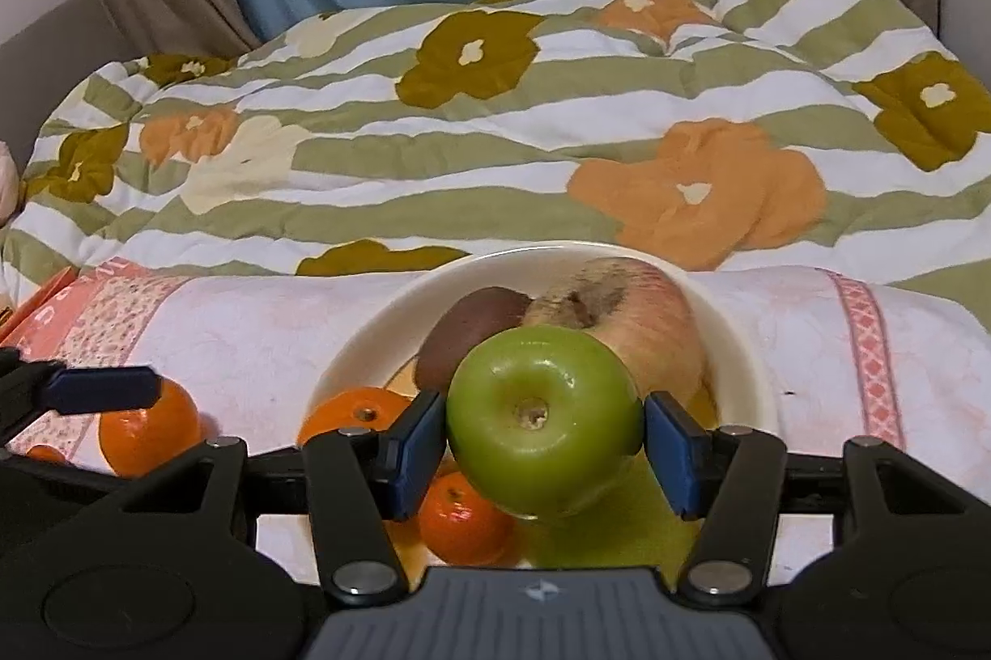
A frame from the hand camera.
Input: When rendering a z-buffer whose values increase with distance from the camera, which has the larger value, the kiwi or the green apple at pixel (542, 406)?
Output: The kiwi.
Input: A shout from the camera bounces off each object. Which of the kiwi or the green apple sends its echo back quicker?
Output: The green apple.
